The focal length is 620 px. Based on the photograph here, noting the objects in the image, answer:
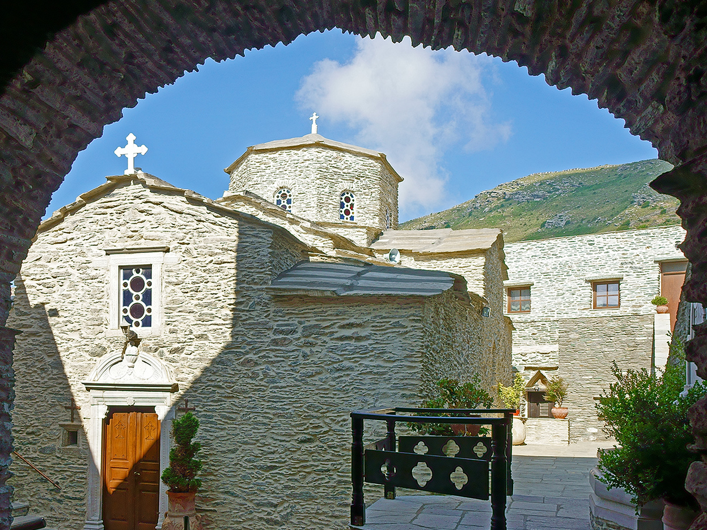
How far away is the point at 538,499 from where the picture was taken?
6.08 metres

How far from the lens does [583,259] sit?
79.5 feet

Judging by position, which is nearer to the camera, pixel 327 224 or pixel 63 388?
pixel 63 388

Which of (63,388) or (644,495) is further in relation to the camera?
(63,388)

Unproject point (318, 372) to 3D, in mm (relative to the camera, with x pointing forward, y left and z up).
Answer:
(9371, 532, -1640)

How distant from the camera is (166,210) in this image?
1047cm

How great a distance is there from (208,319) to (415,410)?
16.3ft

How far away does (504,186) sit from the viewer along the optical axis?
6937 cm

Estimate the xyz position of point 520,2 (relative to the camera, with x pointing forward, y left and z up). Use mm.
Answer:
(2836, -744, 1175)

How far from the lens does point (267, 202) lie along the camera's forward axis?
15.1 meters

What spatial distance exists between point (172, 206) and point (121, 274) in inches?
58.6

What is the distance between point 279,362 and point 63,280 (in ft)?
14.3

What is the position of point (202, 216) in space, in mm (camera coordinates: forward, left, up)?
(10303, 2549, 813)

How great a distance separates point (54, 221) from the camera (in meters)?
10.8

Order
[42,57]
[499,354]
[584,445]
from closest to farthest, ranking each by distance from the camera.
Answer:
[42,57] → [584,445] → [499,354]

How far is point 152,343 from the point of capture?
10.2 m

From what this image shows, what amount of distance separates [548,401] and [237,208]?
12407 millimetres

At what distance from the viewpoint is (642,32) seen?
98.9 inches

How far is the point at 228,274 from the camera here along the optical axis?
395 inches

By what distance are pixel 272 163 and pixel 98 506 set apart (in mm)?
10896

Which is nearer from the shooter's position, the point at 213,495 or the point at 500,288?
the point at 213,495

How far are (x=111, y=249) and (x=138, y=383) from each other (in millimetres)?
2393

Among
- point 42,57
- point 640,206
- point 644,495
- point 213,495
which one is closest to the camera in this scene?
point 42,57
